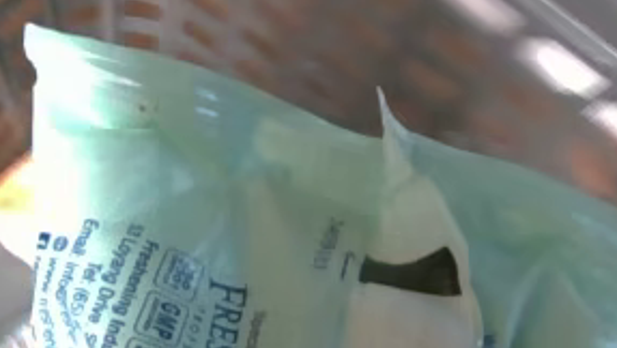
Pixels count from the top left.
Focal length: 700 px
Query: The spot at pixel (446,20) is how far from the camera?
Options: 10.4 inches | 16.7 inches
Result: 10.4 inches
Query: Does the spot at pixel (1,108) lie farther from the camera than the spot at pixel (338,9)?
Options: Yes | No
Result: Yes
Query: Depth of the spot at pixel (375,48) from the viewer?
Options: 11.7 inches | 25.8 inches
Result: 11.7 inches
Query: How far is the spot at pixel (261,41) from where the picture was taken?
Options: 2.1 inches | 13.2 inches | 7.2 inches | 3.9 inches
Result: 13.2 inches
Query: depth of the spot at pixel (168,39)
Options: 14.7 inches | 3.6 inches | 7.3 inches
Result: 14.7 inches
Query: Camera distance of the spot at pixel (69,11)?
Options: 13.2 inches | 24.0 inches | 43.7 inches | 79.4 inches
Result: 13.2 inches
